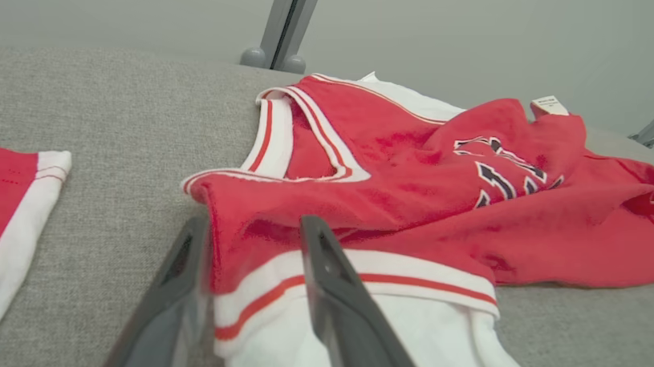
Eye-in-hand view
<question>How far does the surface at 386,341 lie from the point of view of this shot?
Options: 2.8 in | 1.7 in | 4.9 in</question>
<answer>2.8 in</answer>
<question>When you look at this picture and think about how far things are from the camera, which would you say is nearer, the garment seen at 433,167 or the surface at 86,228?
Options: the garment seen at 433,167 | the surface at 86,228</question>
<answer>the surface at 86,228</answer>
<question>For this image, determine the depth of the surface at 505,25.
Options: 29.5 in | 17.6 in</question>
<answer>29.5 in</answer>
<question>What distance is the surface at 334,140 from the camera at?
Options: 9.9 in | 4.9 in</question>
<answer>9.9 in</answer>
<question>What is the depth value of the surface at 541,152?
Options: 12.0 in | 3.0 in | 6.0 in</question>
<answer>12.0 in</answer>
